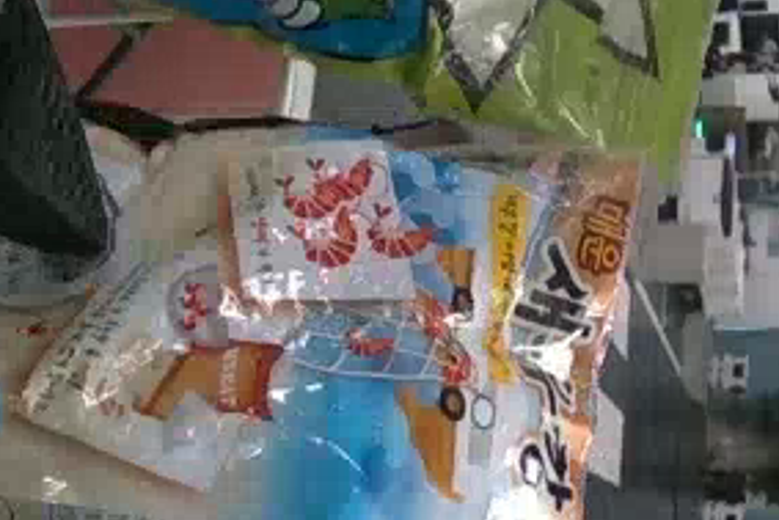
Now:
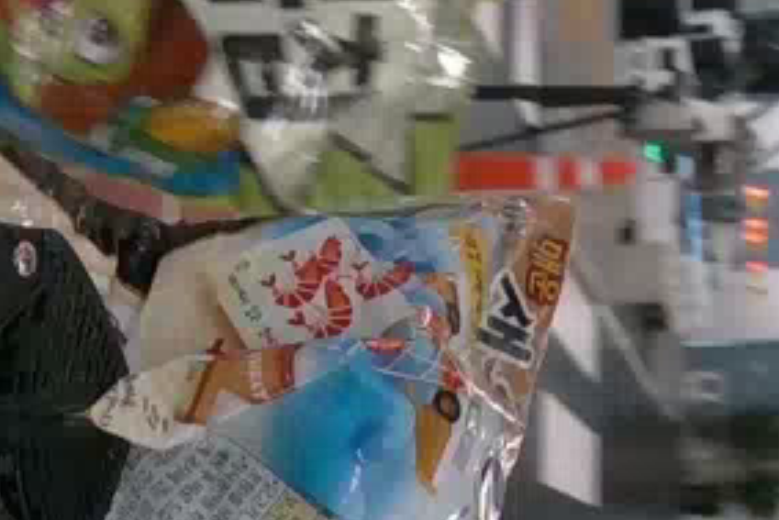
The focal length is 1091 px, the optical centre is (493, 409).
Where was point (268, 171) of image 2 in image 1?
[459, 28]
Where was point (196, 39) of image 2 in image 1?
out of view
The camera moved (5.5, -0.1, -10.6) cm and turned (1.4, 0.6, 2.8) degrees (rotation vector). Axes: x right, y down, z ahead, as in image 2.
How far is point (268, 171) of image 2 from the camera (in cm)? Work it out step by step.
Match in image 1: (459, 28)
Lens distortion: small
Without the rotation = (459, 28) rotated by (-1.4, -0.6, -2.8) degrees = (430, 60)
Parallax in x = 430 - 268 = 162 px
Pixels from centre = 430 - 493 = -63 px
Depth = (focal length · move right - pixels from centre · move ahead) / parallax = (1091 · 5.5 - (-63) · (-10.6)) / 162 = (6000.5 - 667.8) / 162 = 5332.7 / 162 = 32.9 cm
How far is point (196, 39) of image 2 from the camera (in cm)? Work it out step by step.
Match in image 1: out of view, so can't triangulate
Estimated depth ≈ 32.0 cm
